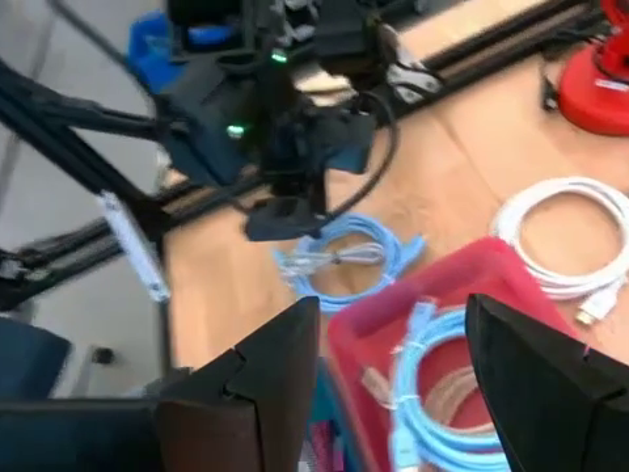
- Would you say pixel (300,430) is behind pixel (205,300), depth-wise, from the camera's view?
- no
- In the actual world, pixel (300,430) is how far from pixel (454,421)? Use cm.
- 33.2cm
- How far off is pixel (536,270) from whoever took this picture? Use cm.
- 40.4cm
- What's nearer the camera in this picture, pixel (81,383) or pixel (46,452)?
- pixel (46,452)
- What's the z-distance of pixel (454,421) from the camera? Use cm.
- 36.4cm
- What's the camera depth reading for pixel (20,46)? Use cm.
- 397.4cm
- distance from pixel (46,452) to pixel (205,300)? Use cm.
- 53.1cm
- Distance, pixel (536,270) to pixel (20,46)? Use cm.
- 485.5cm
